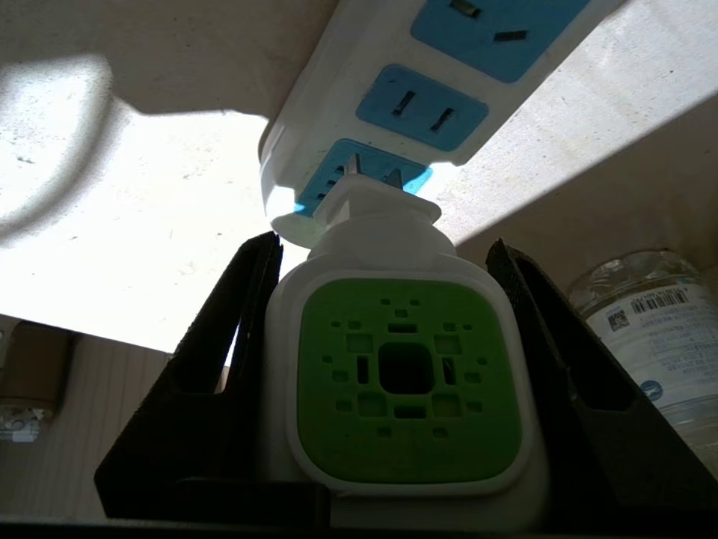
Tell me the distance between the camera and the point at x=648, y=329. 24.1 cm.
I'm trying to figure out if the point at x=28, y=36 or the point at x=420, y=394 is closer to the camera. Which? The point at x=420, y=394.
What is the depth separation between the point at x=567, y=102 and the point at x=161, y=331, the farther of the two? 9.8 cm.
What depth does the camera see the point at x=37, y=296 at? 22.7 cm.
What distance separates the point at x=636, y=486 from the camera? 6.7 cm.
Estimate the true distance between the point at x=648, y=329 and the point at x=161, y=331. 25.9 cm.
